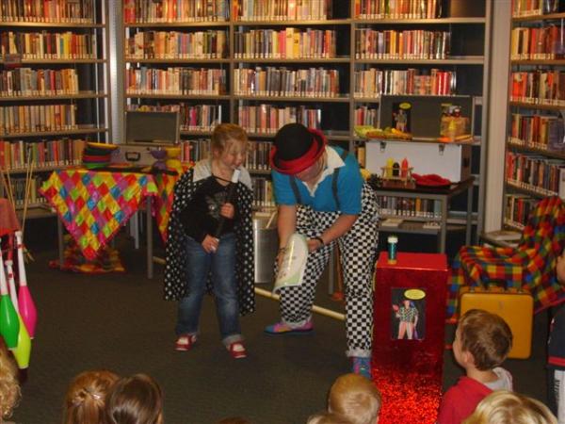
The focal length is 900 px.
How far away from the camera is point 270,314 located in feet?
19.1

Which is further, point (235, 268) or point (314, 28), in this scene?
point (314, 28)

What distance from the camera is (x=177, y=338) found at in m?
5.25

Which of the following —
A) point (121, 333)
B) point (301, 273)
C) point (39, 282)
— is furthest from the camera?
point (39, 282)

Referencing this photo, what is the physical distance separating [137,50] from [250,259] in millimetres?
4275

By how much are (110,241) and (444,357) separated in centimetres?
299

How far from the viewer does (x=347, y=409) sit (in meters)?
2.67

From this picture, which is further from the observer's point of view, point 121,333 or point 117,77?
point 117,77

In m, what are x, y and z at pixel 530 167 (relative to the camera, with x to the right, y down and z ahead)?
(1.89, -0.34, 6.88)

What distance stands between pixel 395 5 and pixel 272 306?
3.00m

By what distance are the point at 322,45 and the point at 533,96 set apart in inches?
78.3

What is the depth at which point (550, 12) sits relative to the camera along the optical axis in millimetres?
6367

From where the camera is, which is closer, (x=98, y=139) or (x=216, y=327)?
(x=216, y=327)

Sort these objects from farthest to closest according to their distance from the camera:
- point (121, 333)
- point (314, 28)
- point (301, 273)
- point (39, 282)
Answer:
point (314, 28) > point (39, 282) > point (121, 333) > point (301, 273)

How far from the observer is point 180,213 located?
4.82 metres

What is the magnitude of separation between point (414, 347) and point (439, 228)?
3.40m

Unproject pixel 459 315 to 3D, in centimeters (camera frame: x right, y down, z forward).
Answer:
(103, 60, 525)

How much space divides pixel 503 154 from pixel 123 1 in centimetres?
384

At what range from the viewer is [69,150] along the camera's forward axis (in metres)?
8.61

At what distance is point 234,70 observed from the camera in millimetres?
8250

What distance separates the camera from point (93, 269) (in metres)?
6.82

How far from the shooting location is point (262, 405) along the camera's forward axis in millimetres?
4289

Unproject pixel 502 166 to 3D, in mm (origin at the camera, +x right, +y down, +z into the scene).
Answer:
(1785, -371, 7332)
